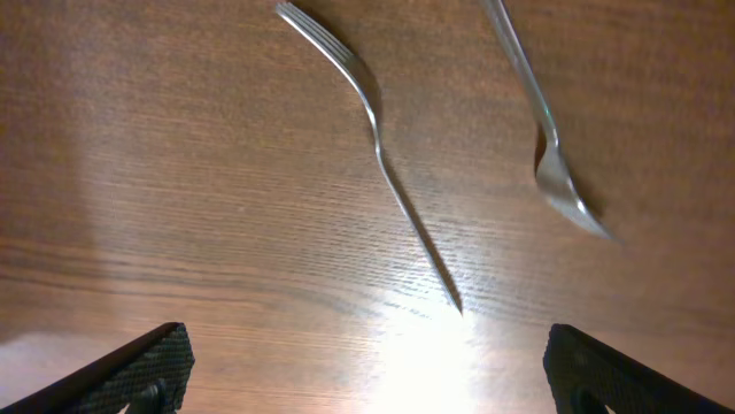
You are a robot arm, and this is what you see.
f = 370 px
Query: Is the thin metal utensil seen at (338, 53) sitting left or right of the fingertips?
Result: left
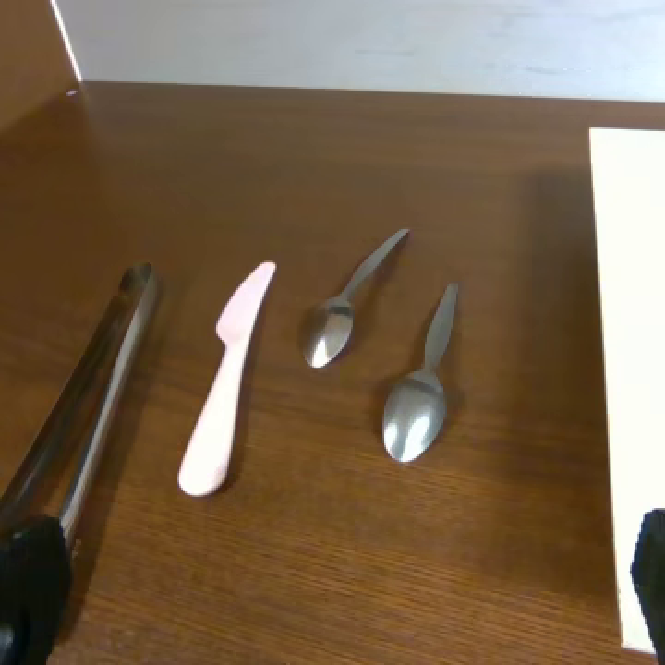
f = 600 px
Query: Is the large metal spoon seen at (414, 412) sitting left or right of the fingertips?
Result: right
